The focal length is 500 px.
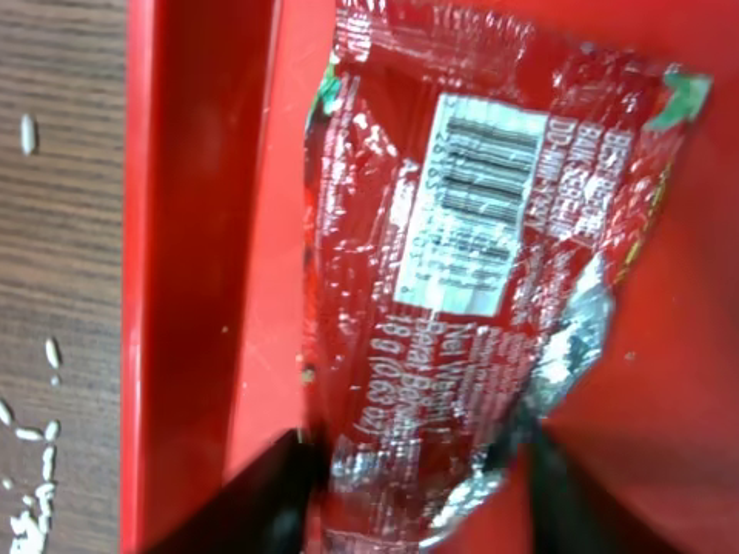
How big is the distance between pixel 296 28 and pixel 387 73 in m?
0.03

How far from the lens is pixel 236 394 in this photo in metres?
0.11

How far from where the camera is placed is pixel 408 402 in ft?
0.24

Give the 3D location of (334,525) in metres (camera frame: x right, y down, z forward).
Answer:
(-0.006, 0.042, 0.085)

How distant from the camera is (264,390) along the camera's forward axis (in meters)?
0.11

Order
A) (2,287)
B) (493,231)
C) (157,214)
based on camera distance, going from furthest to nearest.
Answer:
(2,287) > (157,214) > (493,231)

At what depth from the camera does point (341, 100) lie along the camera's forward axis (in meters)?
0.07

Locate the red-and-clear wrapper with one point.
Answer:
(481, 262)

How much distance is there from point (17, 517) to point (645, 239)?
0.565 ft

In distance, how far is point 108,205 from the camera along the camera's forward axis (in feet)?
0.35

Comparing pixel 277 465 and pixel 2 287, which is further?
pixel 2 287

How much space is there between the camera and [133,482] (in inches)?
4.10

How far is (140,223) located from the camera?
0.281ft

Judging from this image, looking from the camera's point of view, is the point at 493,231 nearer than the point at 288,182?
Yes

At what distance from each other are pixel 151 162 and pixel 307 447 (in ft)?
0.17

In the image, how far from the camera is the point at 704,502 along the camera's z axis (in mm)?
92

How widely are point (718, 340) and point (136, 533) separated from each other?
122 millimetres

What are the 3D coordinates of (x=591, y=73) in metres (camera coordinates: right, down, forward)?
(0.029, -0.026, 0.061)
